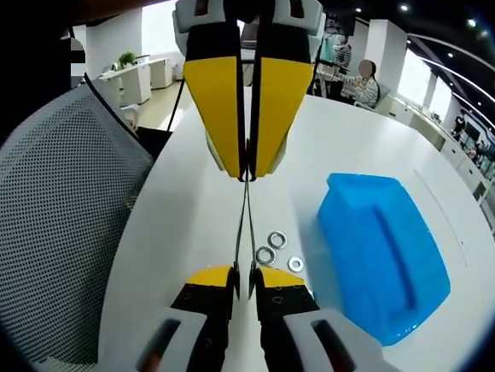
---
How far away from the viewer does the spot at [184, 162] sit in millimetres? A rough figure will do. 249
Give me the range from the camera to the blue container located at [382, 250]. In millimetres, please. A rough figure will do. 159
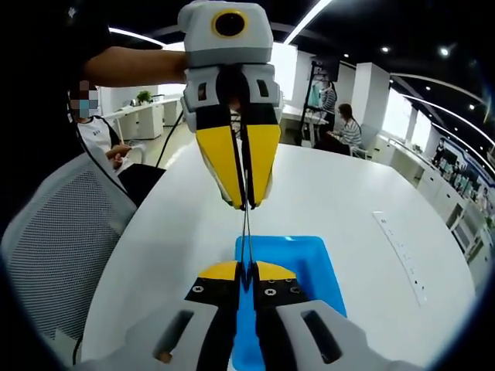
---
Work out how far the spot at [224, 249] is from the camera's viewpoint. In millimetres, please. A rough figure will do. 244
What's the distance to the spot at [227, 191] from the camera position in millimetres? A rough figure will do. 83
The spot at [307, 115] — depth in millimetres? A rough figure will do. 1873
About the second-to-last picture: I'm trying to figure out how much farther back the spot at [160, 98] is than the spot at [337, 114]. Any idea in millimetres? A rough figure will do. 2271
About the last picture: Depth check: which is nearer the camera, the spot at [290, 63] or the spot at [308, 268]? spot at [308, 268]
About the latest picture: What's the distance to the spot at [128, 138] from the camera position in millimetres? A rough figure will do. 2750
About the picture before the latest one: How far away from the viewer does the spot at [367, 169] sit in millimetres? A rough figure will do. 281
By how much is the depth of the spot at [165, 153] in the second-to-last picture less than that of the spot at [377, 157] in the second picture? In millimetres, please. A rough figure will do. 2235
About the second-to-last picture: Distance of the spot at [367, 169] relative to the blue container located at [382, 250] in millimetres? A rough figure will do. 173
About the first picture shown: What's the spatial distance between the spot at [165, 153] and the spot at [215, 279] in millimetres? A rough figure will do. 233
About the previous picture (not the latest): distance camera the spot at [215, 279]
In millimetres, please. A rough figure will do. 84
